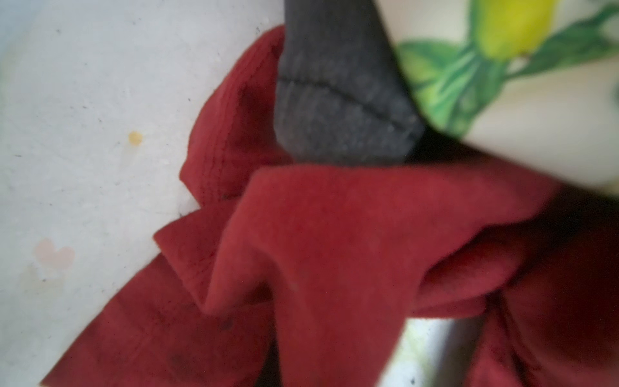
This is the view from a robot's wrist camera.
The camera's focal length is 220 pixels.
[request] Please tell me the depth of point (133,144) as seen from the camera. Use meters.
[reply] 0.098 meters
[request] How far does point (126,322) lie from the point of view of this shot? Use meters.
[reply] 0.089 meters
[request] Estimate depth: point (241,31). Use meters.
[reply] 0.101 meters
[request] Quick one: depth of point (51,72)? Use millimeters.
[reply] 96 millimeters
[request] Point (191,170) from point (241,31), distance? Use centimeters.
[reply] 6.5 centimeters
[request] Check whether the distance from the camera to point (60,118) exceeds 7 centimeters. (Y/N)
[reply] Y
